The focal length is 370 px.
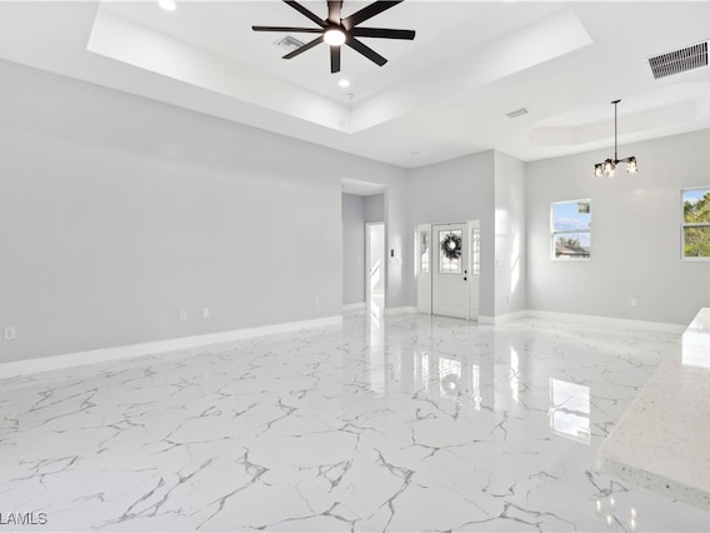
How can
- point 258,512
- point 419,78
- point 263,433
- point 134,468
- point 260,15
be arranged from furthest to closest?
point 419,78 > point 260,15 > point 263,433 > point 134,468 > point 258,512

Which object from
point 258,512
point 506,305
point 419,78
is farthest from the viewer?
point 506,305

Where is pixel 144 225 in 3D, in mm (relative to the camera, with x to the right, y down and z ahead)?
(-2750, -531, 4859)

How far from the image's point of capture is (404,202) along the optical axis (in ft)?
28.0

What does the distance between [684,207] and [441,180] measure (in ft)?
13.4

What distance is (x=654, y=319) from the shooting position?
6.30m

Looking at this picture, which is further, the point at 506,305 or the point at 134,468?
the point at 506,305

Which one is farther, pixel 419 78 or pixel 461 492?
pixel 419 78

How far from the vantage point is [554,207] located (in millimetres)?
7518

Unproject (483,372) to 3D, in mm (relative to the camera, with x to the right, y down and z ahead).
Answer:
(1422, 1171, 4070)

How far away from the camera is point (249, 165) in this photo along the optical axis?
586cm

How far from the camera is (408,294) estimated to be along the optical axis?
8531 mm

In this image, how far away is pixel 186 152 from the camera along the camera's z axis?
5221mm

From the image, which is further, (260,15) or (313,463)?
(260,15)

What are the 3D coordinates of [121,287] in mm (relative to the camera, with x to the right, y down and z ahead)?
(-2931, 259, 4682)

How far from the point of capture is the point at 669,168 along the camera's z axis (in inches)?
240

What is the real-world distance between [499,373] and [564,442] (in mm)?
1503

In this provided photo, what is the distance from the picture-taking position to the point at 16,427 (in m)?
2.83

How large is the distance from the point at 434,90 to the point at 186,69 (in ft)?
10.1

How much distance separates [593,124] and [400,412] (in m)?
6.39

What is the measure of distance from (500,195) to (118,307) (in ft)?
21.4

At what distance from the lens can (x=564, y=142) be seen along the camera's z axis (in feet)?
22.1

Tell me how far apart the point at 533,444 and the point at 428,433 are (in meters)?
0.71
